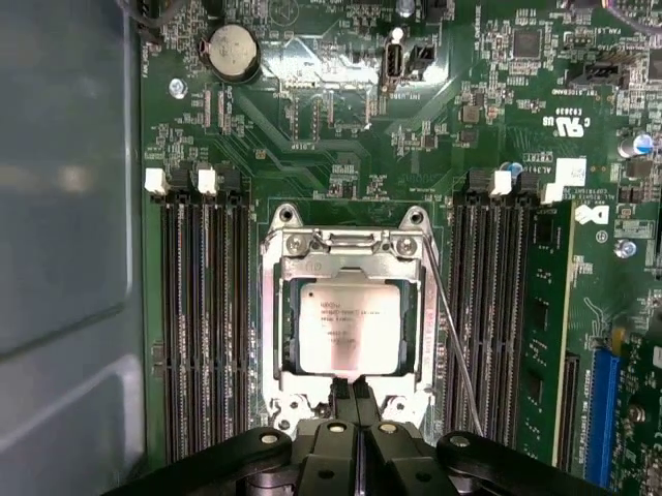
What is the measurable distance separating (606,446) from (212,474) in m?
0.174

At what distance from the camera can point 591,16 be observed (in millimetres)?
170

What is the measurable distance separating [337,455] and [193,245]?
4.34 inches

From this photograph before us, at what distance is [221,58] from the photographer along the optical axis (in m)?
0.165

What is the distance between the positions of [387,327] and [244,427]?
0.079 meters

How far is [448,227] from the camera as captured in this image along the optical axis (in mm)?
177

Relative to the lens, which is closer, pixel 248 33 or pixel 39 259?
pixel 39 259

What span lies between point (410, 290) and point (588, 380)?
0.094 meters

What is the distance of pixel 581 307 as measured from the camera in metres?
0.181

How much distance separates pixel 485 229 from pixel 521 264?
0.021m

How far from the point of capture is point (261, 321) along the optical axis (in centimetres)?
17.9

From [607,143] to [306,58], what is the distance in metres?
0.134

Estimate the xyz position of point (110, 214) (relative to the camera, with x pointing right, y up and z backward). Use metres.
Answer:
(-0.084, 0.016, -0.156)

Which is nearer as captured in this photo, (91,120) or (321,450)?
(321,450)

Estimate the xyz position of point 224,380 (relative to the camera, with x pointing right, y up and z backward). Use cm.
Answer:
(-4.6, -5.5, -18.1)

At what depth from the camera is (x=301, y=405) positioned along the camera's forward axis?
17.9 centimetres

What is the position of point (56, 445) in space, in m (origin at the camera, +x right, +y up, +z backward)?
(-0.089, -0.062, -0.132)

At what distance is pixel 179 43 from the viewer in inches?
6.70

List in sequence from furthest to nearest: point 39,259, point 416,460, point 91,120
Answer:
point 91,120
point 39,259
point 416,460

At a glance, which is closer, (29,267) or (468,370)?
(29,267)

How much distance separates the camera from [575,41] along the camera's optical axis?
0.171 meters

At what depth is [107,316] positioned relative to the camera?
0.506 feet

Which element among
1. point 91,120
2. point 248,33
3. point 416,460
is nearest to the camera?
point 416,460
